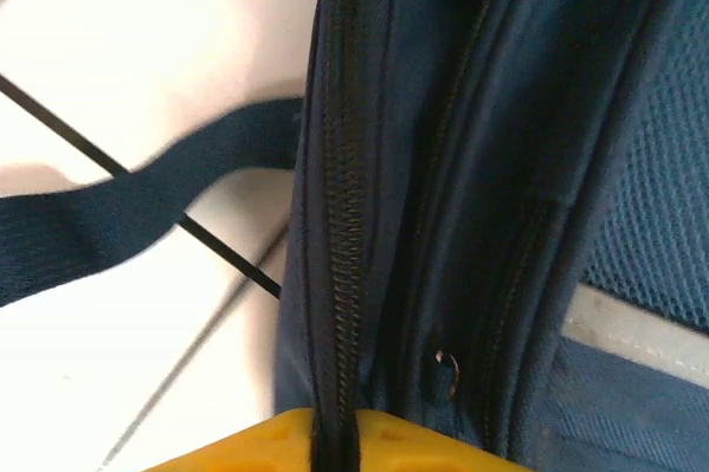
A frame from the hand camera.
Depth from the camera, the zipper teeth at (336, 212) as reference: is the loose strap at (71, 228) farther or closer?
=> farther
Compared with the zipper teeth at (336, 212), is the loose strap at (71, 228) on the right or the left in the picture?
=> left
